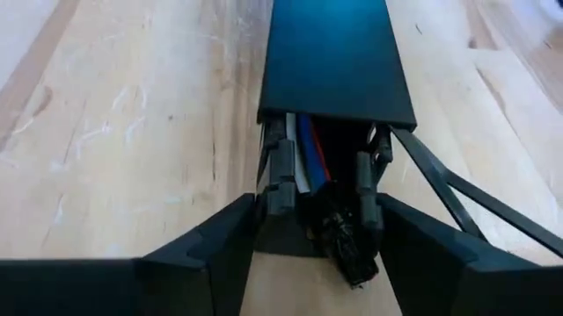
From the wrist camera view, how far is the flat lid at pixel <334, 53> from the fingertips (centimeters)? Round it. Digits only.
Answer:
6
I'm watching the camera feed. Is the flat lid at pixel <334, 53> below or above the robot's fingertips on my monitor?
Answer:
above
